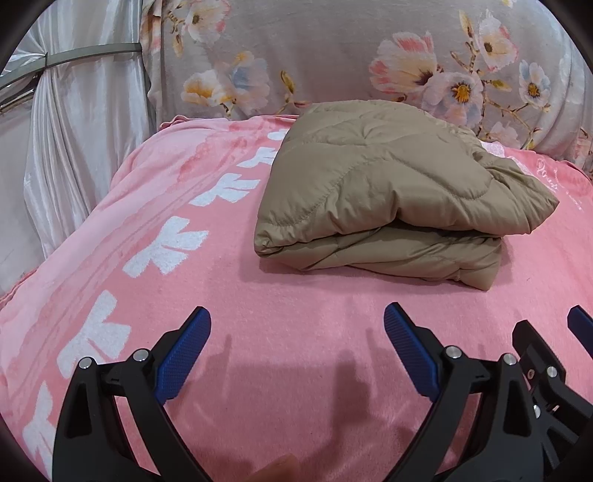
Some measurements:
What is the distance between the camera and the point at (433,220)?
13.1 cm

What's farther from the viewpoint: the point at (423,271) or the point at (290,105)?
The point at (290,105)

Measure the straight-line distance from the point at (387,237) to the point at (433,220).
3.7 cm

